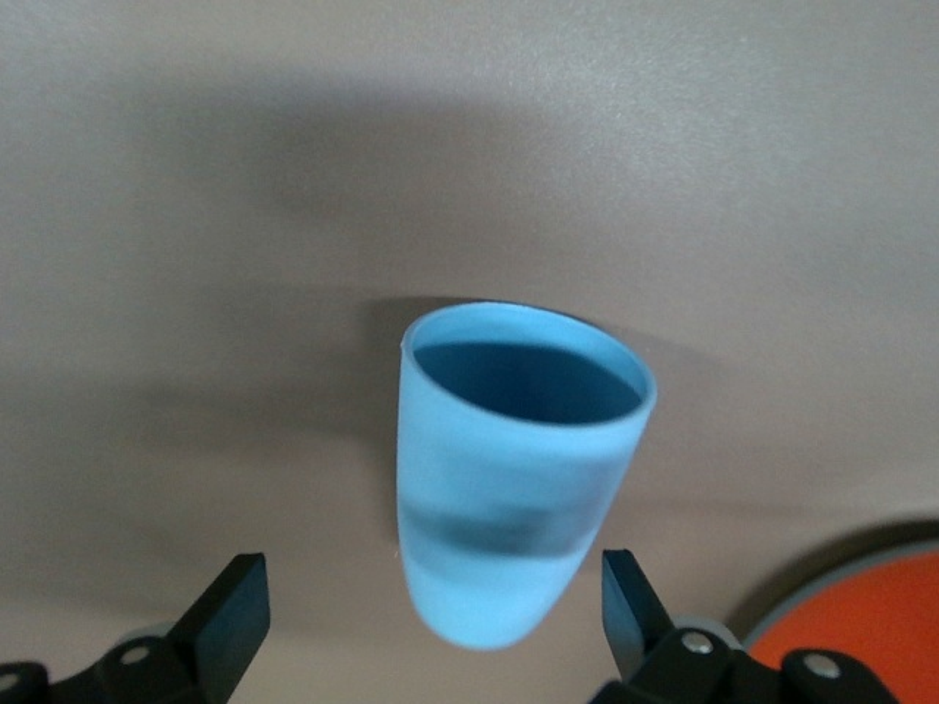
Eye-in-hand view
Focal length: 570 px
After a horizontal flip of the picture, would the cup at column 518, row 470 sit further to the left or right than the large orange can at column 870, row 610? right
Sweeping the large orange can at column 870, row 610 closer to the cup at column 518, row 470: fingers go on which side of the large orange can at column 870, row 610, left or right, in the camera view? right
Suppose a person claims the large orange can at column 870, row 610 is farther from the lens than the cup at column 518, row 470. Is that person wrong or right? right
